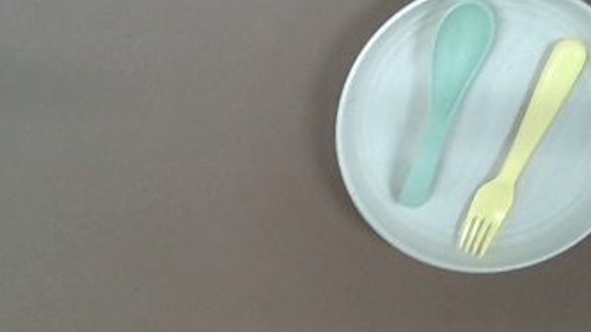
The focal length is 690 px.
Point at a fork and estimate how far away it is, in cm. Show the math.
Position in the image: (494, 199)
Edge pixels: (466, 250), (578, 40)
Apparent size = √((578 - 466)² + (250 - 40)²) = 238 px
Physical size ≈ 16.2 cm
Distance from the camera = focal length · physical size / apparent size = 690 · 16.2 / 238 = 47.0 cm
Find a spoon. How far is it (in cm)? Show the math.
Position in the image: (465, 31)
Edge pixels: (399, 199), (477, 3)
Apparent size = √((477 - 399)² + (199 - 3)²) = 211 px
Physical size ≈ 14.3 cm
Distance from the camera = focal length · physical size / apparent size = 690 · 14.3 / 211 = 46.8 cm
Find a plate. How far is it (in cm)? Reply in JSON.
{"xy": [575, 180], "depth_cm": 47.6}
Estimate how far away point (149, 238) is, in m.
0.486
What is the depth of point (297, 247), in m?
0.492
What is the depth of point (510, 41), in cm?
44.5
